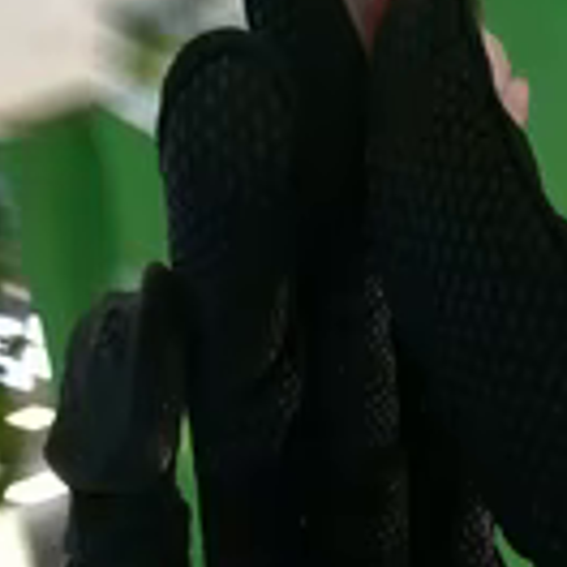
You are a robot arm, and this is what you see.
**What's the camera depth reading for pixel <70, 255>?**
1.31 m.

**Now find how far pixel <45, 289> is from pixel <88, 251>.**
0.13 m.

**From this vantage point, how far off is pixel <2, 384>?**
2.58 m.

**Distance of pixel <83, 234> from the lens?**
1.33 m.

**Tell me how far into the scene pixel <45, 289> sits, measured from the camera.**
1.26 m.

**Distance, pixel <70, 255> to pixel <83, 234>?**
0.05 m.

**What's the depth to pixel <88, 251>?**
1.34 m.

